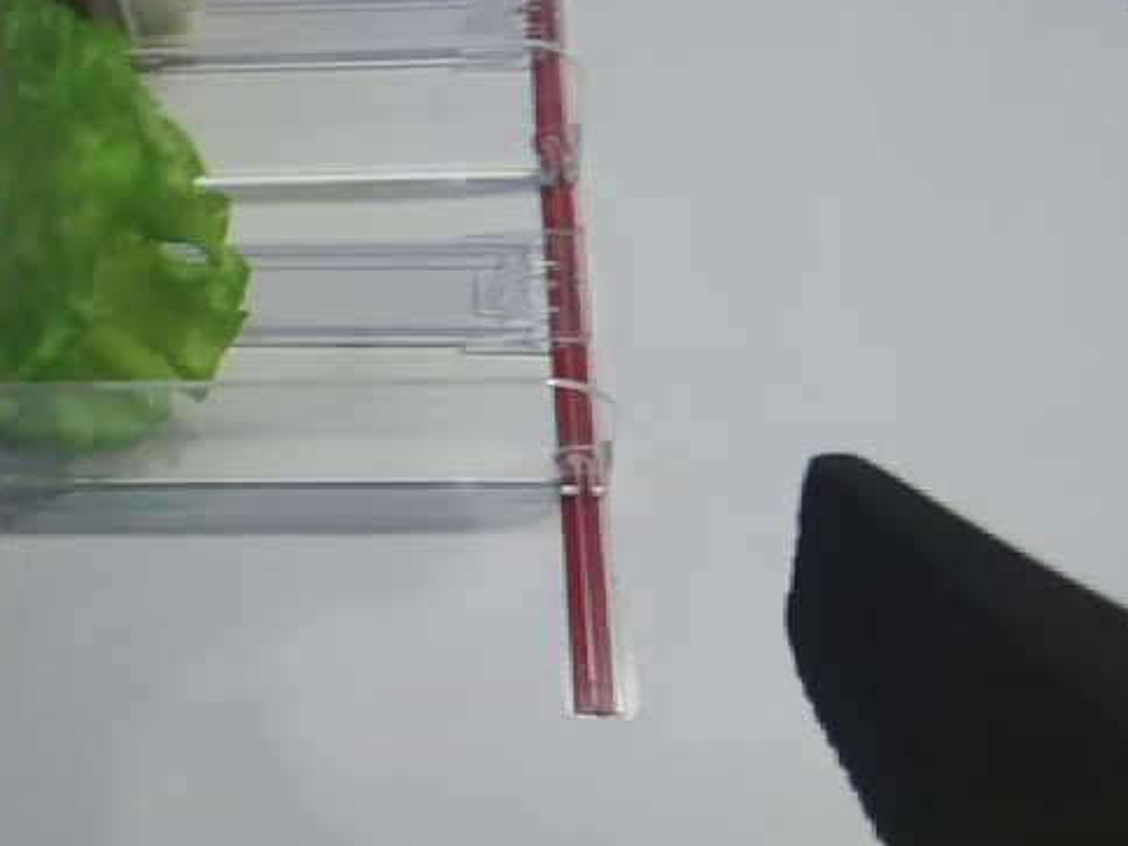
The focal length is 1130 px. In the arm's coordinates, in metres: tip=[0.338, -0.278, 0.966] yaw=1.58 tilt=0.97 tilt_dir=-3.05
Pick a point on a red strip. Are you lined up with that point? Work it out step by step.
Red strip: pixel (590, 630)
Going straight down, the gripper lands at: (474, 829)
Error right in the image ≈ 0.030 m
Error up in the image ≈ 0.044 m
Image right, in the arm's axes = (cos(yaw), sin(yaw)) = (cos(1.58), sin(1.58)) = (-0.009, 1.000)
Image up, in the arm's axes = (-sin(yaw), cos(yaw)) = (-1.000, -0.009)
Move = error right × image right + error up × image up = 0.030 × (-0.009, 1.000) + 0.044 × (-1.000, -0.009) = (-0.044, 0.030) m
Target = tip + move = (0.338, -0.278) + (-0.044, 0.030) = (0.294, -0.248) m
Length of the move = √((-0.044)² + 0.030²) = 0.053 m
Lined up (within 0.02 m)? 0.053 ≥ 0.02, so no
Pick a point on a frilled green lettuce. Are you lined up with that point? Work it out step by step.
Frilled green lettuce: pixel (115, 280)
Going straight down, the gripper lands at: (474, 829)
Error right in the image ≈ -0.083 m
Error up in the image ≈ 0.118 m
Image right, in the arm's axes = (cos(yaw), sin(yaw)) = (cos(1.58), sin(1.58)) = (-0.009, 1.000)
Image up, in the arm's axes = (-sin(yaw), cos(yaw)) = (-1.000, -0.009)
Move = error right × image right + error up × image up = -0.083 × (-0.009, 1.000) + 0.118 × (-1.000, -0.009) = (-0.117, -0.084) m
Target = tip + move = (0.338, -0.278) + (-0.117, -0.084) = (0.221, -0.362) m
Length of the move = √((-0.117)² + (-0.084)²) = 0.144 m
Lined up (within 0.02 m)? 0.144 ≥ 0.02, so no
